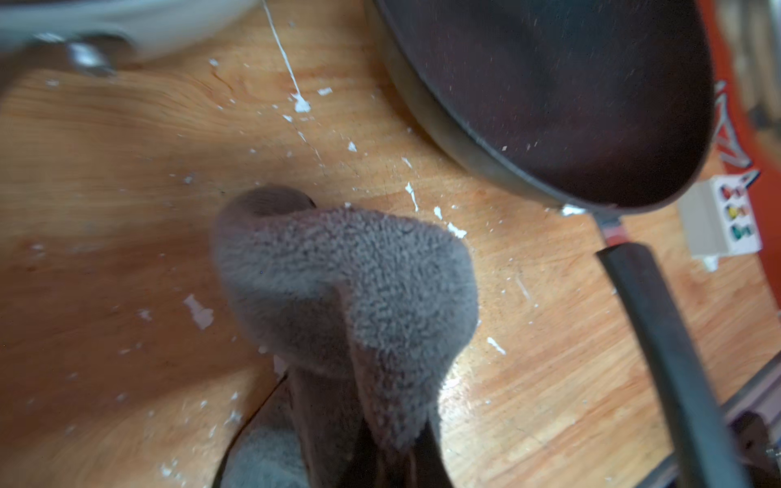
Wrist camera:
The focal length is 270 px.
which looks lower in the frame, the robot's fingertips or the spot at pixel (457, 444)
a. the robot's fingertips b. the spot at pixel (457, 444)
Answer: b
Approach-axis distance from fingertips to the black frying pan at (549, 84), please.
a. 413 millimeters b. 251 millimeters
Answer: b
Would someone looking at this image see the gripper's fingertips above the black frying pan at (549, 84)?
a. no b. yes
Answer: a
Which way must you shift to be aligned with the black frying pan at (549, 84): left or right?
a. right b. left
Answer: a
